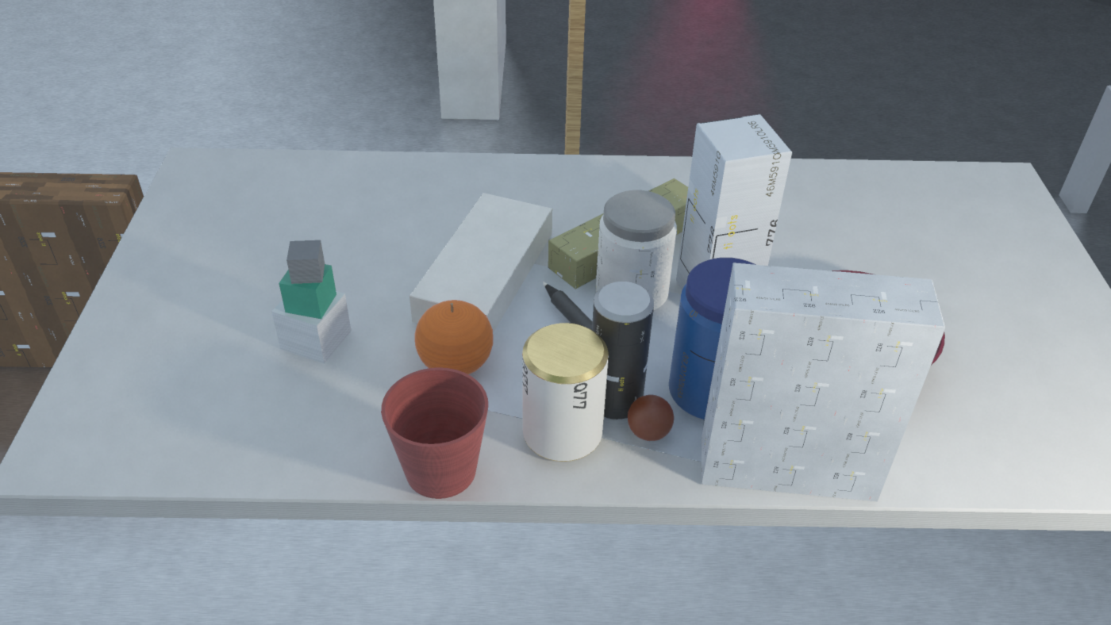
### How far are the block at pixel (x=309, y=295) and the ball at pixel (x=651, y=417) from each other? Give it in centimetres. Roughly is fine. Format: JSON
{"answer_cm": 34}

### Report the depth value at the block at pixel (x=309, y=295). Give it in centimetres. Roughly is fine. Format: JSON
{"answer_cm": 94}

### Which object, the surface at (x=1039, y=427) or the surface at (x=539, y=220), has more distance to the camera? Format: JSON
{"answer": "surface at (x=539, y=220)"}

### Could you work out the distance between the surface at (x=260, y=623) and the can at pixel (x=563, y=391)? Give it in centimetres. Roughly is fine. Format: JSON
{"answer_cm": 111}

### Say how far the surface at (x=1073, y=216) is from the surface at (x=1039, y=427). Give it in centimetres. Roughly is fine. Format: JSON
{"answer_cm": 194}

